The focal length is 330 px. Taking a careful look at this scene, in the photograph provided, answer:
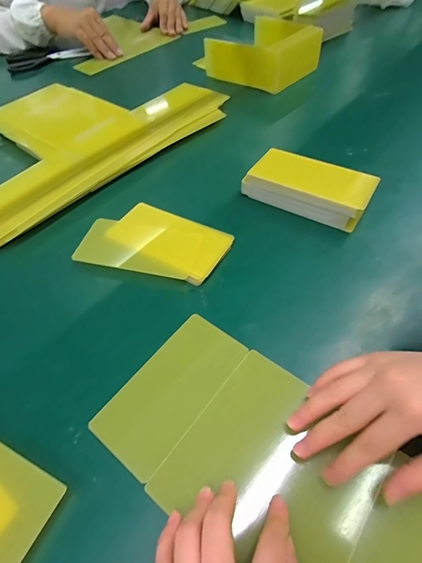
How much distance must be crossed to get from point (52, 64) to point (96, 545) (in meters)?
0.94

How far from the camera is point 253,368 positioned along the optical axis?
0.987 ft

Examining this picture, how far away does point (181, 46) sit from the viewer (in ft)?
2.83

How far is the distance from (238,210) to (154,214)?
0.354ft

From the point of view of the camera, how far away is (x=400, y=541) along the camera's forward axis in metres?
0.23

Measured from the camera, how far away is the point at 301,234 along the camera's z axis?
0.41 metres

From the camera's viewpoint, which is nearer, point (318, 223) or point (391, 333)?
point (391, 333)

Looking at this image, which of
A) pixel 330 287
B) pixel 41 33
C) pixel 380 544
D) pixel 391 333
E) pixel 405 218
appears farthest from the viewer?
pixel 41 33

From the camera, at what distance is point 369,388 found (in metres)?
0.23

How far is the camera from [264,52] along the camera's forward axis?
0.58 metres

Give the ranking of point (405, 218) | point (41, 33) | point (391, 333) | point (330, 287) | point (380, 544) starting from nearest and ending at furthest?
point (380, 544)
point (391, 333)
point (330, 287)
point (405, 218)
point (41, 33)

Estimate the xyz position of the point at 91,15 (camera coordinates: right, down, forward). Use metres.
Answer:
(-0.256, -0.572, 0.718)

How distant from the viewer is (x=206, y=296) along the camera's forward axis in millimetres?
351

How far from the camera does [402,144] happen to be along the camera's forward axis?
1.647 feet

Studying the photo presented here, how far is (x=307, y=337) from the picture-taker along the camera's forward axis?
32.6cm

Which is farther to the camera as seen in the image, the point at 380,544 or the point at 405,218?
the point at 405,218

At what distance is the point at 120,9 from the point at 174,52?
0.24 meters

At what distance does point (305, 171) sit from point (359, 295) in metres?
0.18

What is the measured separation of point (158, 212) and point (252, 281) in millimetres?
146

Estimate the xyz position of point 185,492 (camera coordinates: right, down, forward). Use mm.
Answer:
(-19, 156, 247)

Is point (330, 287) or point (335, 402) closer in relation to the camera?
point (335, 402)

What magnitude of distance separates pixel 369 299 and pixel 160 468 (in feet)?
0.83

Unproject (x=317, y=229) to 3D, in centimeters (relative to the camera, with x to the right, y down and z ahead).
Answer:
(13.0, -6.3, 40.7)
